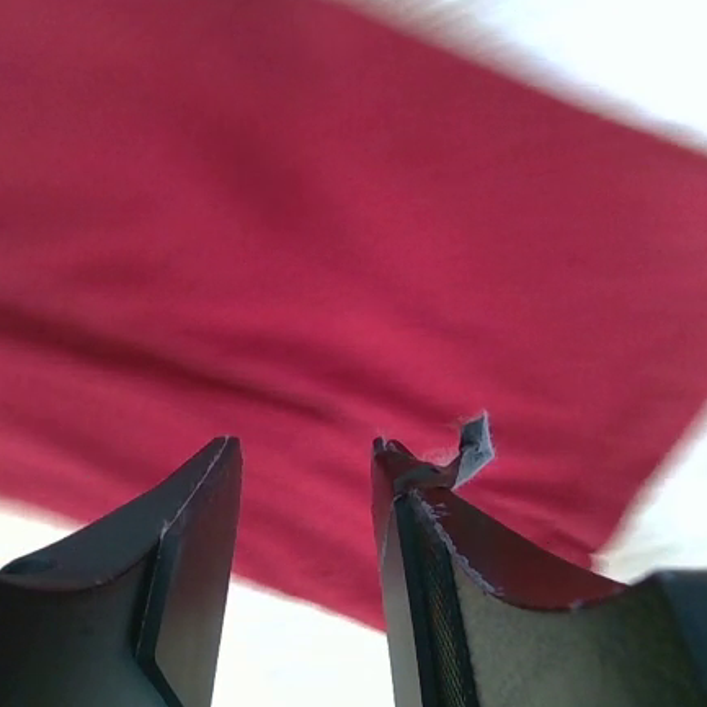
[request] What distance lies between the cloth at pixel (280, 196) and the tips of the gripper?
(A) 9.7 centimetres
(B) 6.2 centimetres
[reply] (A) 9.7 centimetres
